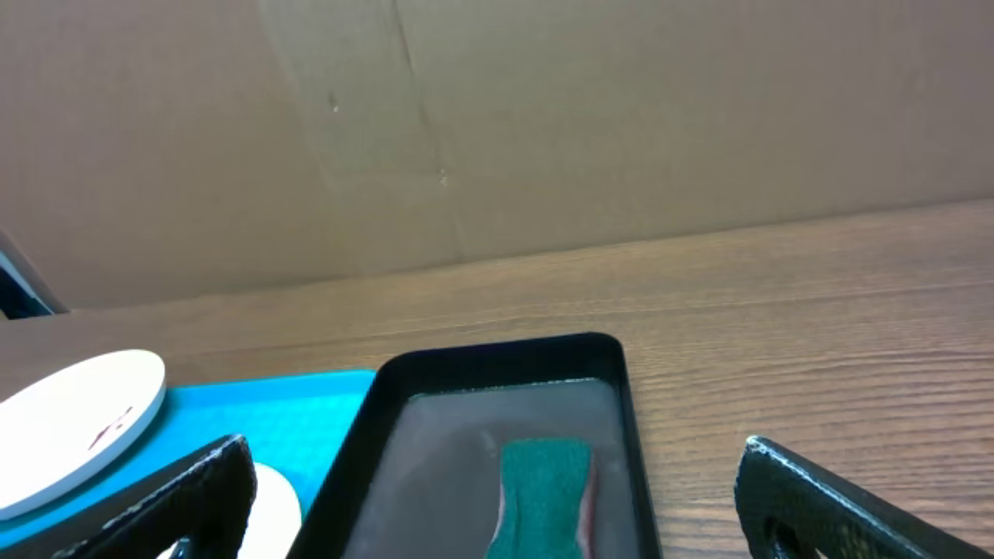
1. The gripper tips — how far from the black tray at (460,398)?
About 31.5 centimeters
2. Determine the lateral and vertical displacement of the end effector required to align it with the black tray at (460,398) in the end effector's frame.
Left: 2.7 centimeters, down: 18.4 centimeters
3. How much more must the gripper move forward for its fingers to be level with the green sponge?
About 14.5 centimeters
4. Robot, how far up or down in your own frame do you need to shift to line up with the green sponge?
Down: 14.5 centimeters
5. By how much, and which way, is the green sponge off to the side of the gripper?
Right: 3.0 centimeters
